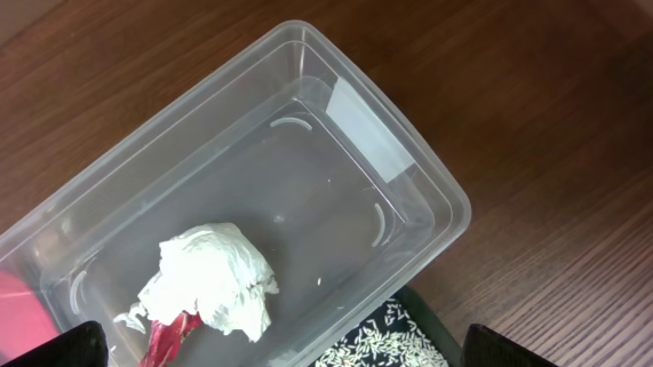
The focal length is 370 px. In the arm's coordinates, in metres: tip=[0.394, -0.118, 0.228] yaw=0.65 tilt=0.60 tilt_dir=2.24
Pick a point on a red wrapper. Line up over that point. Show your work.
Red wrapper: at (168, 335)
Going straight down, the gripper lands at: (288, 290)
Offset right in the picture ≈ -0.097 m
Offset up in the picture ≈ -0.035 m
Picture right, in the arm's axes = (cos(yaw), sin(yaw)) = (cos(0.65), sin(0.65)) = (0.796, 0.605)
Picture up, in the arm's axes = (-sin(yaw), cos(yaw)) = (-0.605, 0.796)
Move = offset right * picture right + offset up * picture up = -0.097 * (0.796, 0.605) + (-0.035) * (-0.605, 0.796) = (-0.056, -0.087) m
New position = tip + move = (0.394, -0.118) + (-0.056, -0.087) = (0.338, -0.205) m
Length of the move = sqrt((-0.056)^2 + (-0.087)^2) = 0.103 m
Lined up before the move (within 0.02 m)? 0.103 >= 0.02, so no
